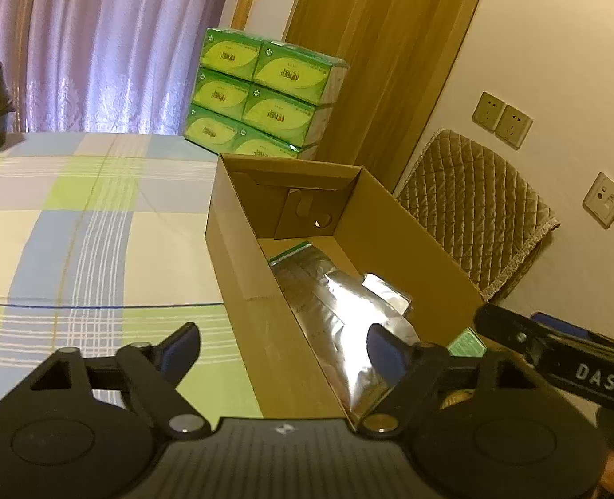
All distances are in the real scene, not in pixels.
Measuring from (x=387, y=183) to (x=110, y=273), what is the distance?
867 millimetres

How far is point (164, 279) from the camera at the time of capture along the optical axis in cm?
36.4

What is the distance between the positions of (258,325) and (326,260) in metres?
0.089

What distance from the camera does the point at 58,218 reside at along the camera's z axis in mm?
364

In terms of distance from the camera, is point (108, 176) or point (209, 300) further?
point (108, 176)

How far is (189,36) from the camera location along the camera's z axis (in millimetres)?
1140

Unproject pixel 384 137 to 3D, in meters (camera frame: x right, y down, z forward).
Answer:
(0.223, -0.316, 0.889)

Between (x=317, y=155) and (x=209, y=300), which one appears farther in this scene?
(x=317, y=155)

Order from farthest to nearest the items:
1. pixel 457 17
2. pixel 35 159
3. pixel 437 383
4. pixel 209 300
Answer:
pixel 457 17 → pixel 35 159 → pixel 209 300 → pixel 437 383

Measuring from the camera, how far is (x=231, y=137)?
1.980ft

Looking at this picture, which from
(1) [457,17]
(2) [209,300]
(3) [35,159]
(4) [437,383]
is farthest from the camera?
(1) [457,17]

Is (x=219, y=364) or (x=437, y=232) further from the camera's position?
(x=437, y=232)

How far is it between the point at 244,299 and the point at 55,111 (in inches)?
58.00

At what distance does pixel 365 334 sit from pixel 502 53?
0.846 meters

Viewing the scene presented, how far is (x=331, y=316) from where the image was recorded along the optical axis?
26.5 cm

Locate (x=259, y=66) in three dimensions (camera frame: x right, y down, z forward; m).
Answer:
(-0.080, -0.323, 0.518)

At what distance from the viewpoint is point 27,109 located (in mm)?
975

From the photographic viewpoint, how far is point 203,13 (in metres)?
1.089

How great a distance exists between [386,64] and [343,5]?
0.650 ft

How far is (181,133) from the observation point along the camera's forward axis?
4.713ft

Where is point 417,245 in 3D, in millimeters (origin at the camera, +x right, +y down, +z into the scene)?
(134, -4, 386)

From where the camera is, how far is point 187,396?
26.8cm

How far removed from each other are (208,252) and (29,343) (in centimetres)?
25.4
